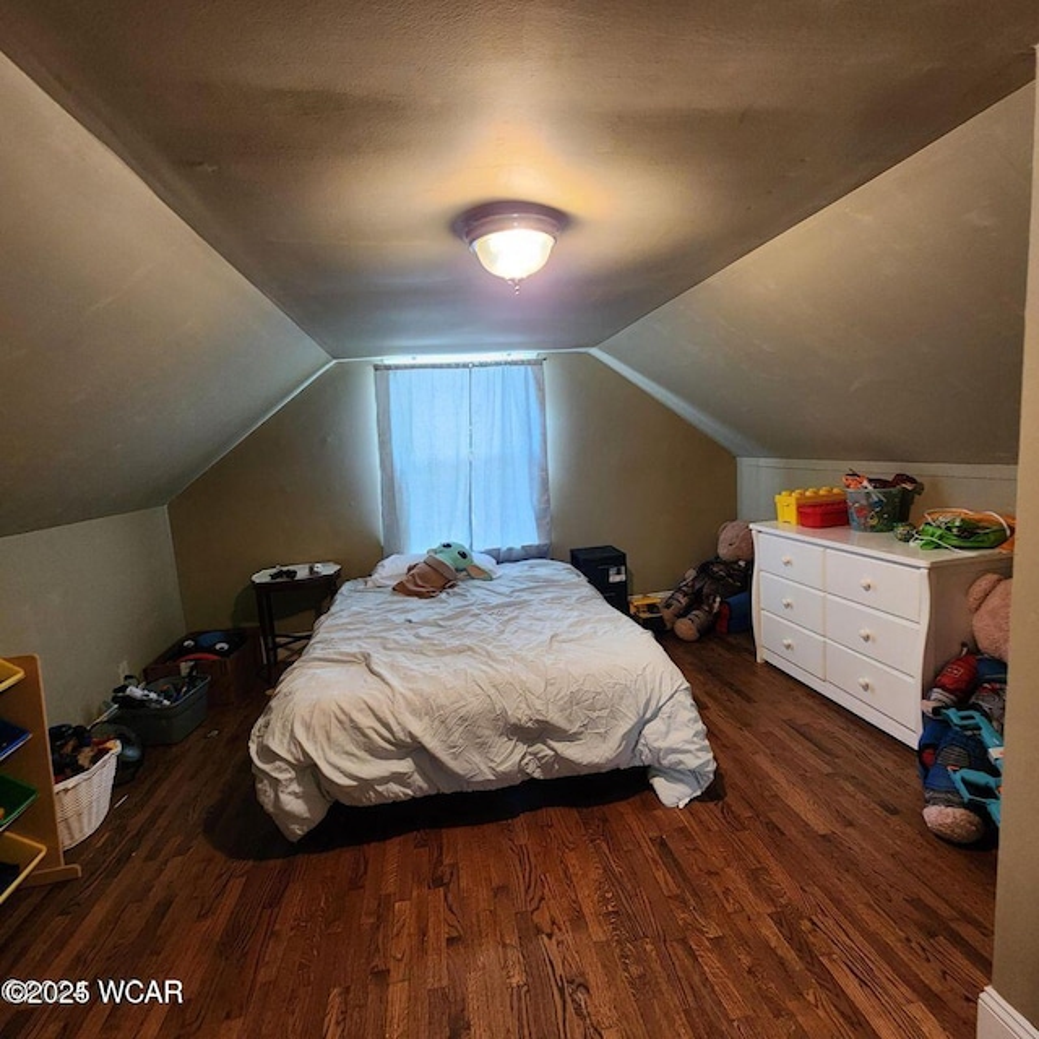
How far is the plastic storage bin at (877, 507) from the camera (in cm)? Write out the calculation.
Edge pixels: (847, 509), (900, 509)
Real size ≈ 28.0 cm
Size in pixels = 900 − 847 = 53 px
Focal length ≈ 560 px
Depth = focal length × real size ÷ size in pixels = 560 × 28.0 ÷ 53 = 295.8 cm
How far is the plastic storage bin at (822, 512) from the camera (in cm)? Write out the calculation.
Edge pixels: (797, 516), (847, 510)
Real size ≈ 28.9 cm
Size in pixels = √((847 − 797)² + (516 − 510)²) = 50 px
Depth = focal length × real size ÷ size in pixels = 560 × 28.9 ÷ 50 = 323.7 cm
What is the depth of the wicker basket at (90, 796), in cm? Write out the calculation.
Edge pixels: (116, 741), (64, 850)
Real size ≈ 45.7 cm
Size in pixels = √((116 − 64)² + (850 − 741)²) = 121 px
Depth = focal length × real size ÷ size in pixels = 560 × 45.7 ÷ 121 = 211.5 cm
